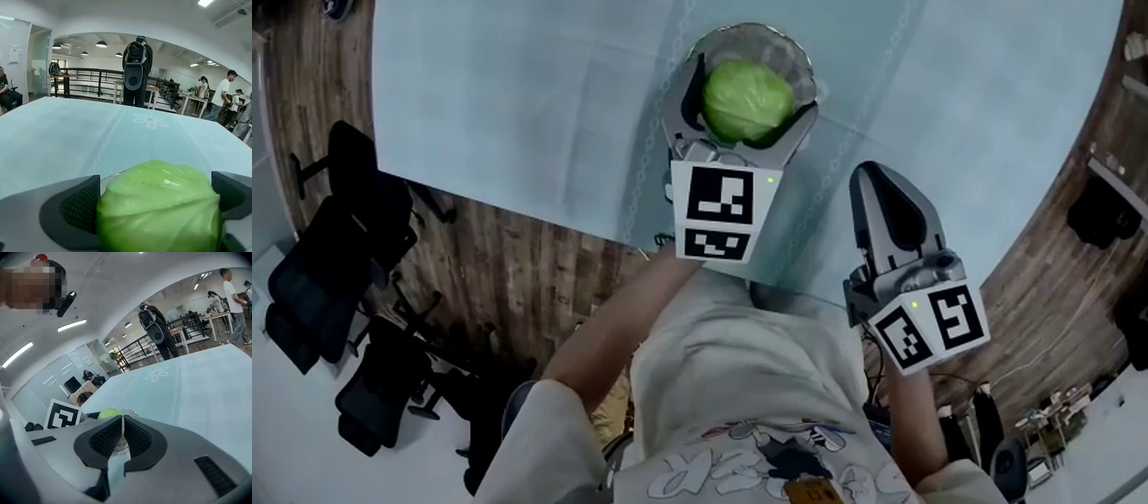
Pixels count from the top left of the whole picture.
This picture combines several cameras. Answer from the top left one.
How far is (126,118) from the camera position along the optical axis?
405 millimetres

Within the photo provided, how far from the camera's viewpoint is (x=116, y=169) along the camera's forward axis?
0.183 m

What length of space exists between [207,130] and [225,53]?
12.078 feet

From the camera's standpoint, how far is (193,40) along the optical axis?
1793 millimetres

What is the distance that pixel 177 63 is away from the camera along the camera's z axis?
4106mm

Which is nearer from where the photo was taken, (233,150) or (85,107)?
(233,150)

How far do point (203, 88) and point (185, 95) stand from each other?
94.5 cm

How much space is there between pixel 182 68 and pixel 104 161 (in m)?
5.742

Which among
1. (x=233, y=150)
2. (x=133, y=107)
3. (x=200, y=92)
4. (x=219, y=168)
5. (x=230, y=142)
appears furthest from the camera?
(x=200, y=92)

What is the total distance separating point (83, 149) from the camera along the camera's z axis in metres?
0.229

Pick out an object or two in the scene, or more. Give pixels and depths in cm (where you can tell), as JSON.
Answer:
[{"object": "cabbage", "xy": [160, 220]}, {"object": "table", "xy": [121, 139], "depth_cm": 27.4}]

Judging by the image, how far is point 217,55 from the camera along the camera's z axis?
1761mm

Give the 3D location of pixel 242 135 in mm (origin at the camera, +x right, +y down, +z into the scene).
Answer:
(1817, 138, 862)

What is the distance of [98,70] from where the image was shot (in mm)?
2813

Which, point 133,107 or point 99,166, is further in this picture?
point 133,107

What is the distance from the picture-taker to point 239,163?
17.3 centimetres

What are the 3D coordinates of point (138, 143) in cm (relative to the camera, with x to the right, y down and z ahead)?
(3.5, 4.7, 26.7)

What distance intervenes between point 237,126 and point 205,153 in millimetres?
1702
